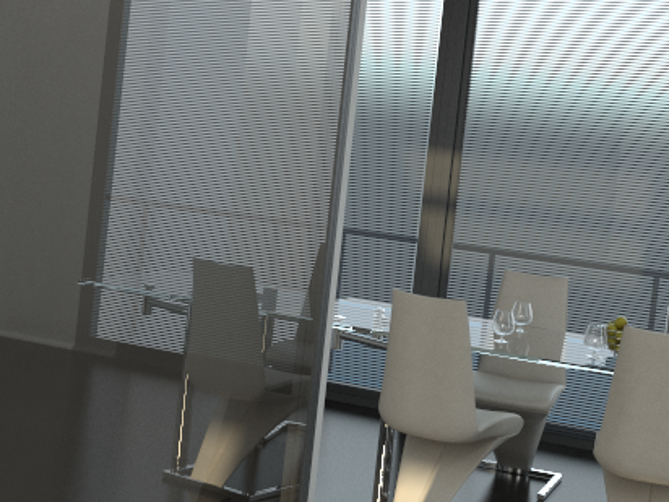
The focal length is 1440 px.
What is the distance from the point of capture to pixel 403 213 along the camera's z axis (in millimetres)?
8183

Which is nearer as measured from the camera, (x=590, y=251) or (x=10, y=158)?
(x=10, y=158)

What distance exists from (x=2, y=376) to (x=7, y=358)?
40 mm

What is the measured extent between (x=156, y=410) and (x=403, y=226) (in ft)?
14.8

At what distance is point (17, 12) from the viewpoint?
3.02m

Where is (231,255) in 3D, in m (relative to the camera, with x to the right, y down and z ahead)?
(-0.29, 0.01, 4.07)

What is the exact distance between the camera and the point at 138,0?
3444 millimetres

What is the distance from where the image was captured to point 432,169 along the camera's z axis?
318 inches

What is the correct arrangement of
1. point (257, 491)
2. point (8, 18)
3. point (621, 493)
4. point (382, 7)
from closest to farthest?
point (8, 18)
point (257, 491)
point (621, 493)
point (382, 7)

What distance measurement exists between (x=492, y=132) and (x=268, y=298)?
3858mm

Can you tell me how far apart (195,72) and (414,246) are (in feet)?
14.8

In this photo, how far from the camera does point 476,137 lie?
26.2 ft

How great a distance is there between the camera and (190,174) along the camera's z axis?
379 centimetres

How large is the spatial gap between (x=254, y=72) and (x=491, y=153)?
4.08 metres

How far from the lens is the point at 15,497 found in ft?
10.7

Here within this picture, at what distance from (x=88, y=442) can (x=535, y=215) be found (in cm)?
471

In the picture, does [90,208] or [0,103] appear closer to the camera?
[0,103]

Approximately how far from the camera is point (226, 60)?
3885 millimetres

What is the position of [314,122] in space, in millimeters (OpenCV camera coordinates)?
(-63, -398, 4451)

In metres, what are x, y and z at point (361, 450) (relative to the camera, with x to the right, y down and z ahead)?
(0.13, 0.98, 7.16)

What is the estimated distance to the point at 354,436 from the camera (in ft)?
24.5

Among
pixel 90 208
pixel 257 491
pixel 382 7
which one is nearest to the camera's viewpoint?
pixel 90 208

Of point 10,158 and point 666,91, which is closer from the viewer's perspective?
point 10,158
